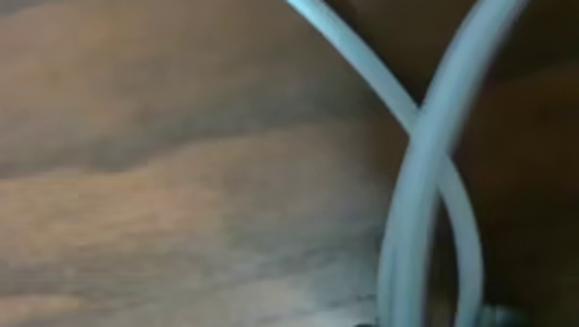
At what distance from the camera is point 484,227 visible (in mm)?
91

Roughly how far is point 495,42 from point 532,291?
33mm

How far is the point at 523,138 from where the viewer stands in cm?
8.6

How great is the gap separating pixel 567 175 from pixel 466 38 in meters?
0.021

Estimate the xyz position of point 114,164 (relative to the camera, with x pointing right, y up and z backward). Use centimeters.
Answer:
(-2.6, 0.0, -11.5)

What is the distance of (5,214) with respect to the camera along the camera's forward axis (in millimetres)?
128

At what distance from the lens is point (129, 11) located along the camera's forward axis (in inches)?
4.18

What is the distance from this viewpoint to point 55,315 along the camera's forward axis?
5.10 inches

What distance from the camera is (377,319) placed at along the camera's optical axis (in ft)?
0.328

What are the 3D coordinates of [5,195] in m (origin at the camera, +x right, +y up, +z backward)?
(-0.046, -0.005, -0.126)

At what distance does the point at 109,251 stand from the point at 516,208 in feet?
0.217

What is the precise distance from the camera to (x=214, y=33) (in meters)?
0.101

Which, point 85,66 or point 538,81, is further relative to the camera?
point 85,66

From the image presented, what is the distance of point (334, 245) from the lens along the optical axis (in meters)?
0.102

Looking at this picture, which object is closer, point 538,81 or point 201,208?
point 538,81

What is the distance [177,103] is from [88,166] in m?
0.020

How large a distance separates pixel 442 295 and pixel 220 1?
0.164 feet

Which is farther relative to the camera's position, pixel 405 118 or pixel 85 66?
pixel 85 66

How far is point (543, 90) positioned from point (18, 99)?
81mm

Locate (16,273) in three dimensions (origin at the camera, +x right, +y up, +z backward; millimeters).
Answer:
(-45, -19, -130)

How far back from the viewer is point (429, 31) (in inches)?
3.45
